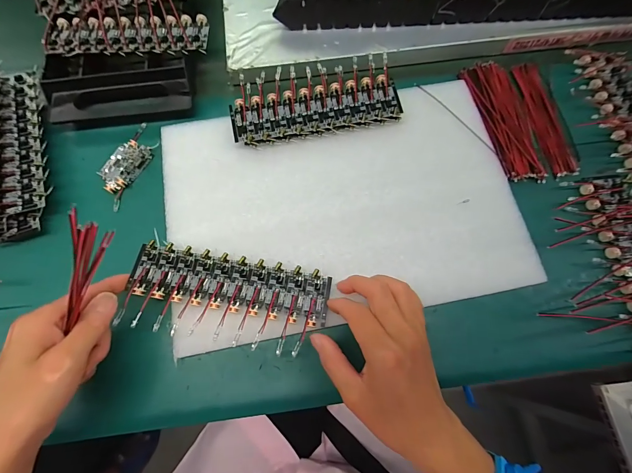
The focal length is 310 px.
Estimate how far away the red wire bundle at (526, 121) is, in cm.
31.6
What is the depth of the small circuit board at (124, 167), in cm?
29.8
